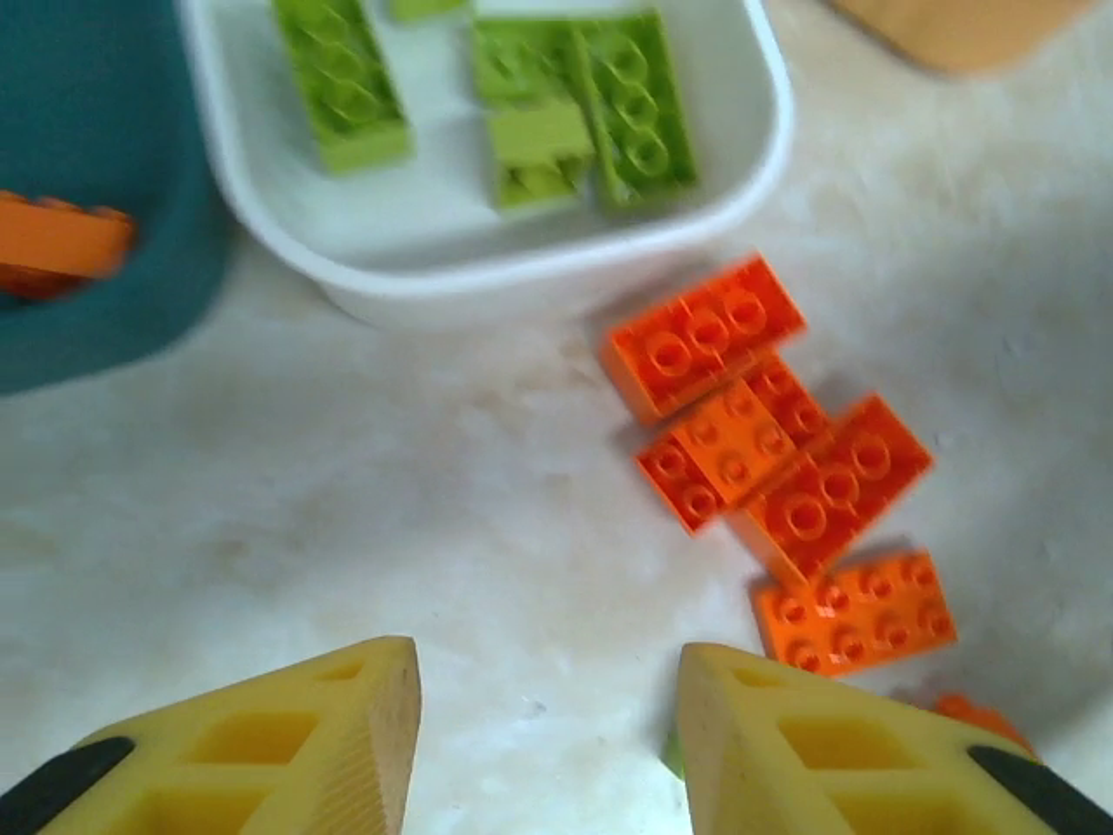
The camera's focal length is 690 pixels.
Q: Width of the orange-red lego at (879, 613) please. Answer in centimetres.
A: 3.1 cm
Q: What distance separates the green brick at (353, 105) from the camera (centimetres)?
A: 23.1 cm
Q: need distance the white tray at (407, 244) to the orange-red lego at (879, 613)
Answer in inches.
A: 8.0 in
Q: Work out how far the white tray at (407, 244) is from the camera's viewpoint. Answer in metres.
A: 0.243 m
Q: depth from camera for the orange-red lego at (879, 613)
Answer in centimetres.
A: 22.5 cm
